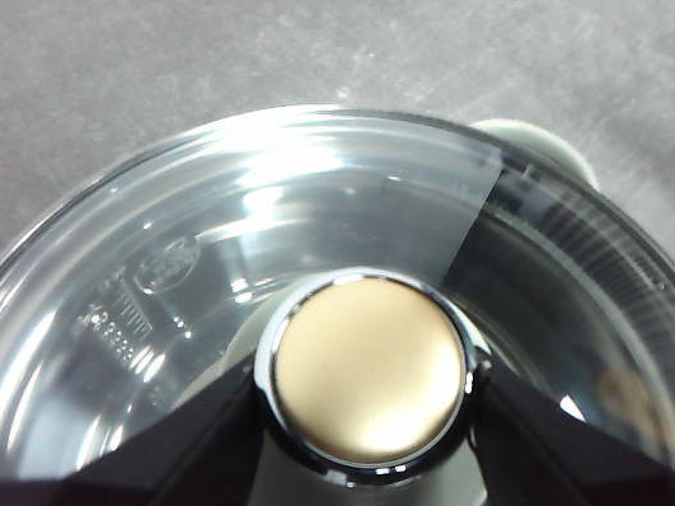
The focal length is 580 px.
The lid seen at <143, 276> sits 21.0 centimetres from the camera.
The distance from the camera to pixel <113, 301> is 20.4 centimetres.
The picture puts pixel <516, 321> at a depth of 23.2 centimetres.
Of pixel <432, 104> and pixel <652, 310>, the lower depth value goes to pixel <652, 310>.
The scene depth at pixel <586, 359> is 21.5 centimetres.
The distance separating the lid seen at <143, 276> and pixel <516, 321> is roughly 14.5 centimetres.
